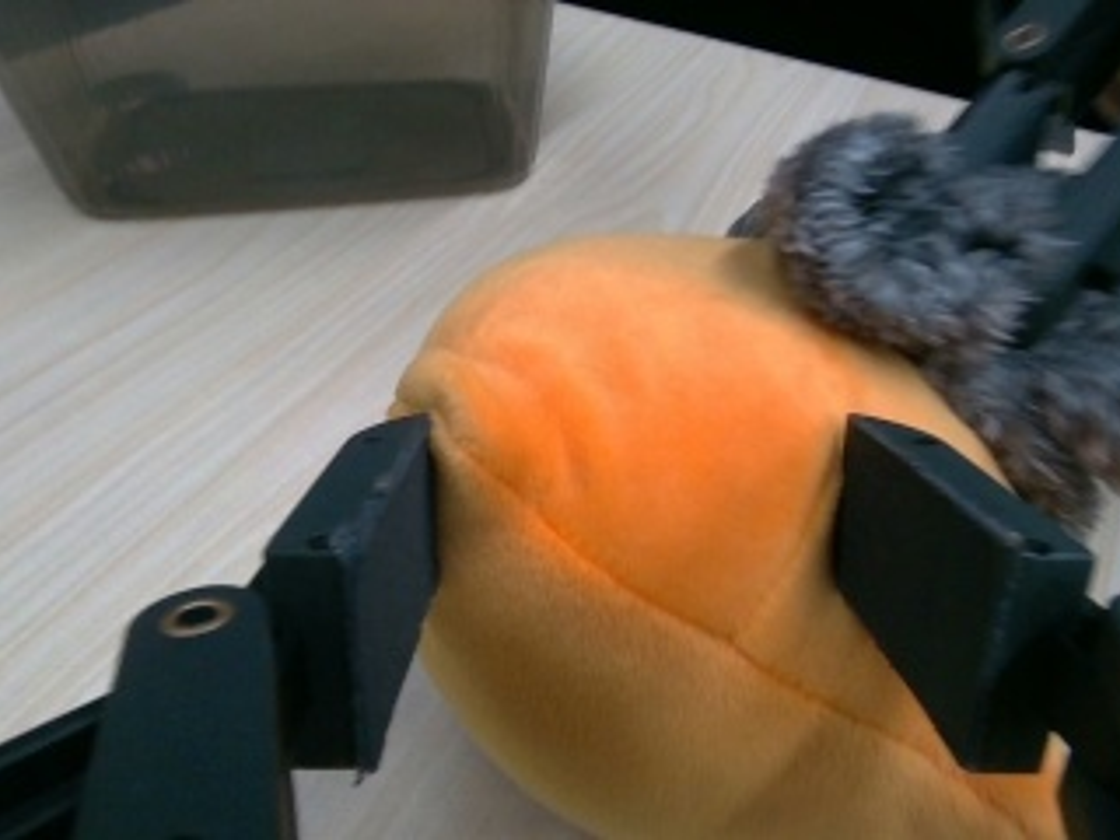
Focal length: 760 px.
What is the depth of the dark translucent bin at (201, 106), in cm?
28.0
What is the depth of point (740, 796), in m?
0.091
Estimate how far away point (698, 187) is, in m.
0.350
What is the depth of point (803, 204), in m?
0.118
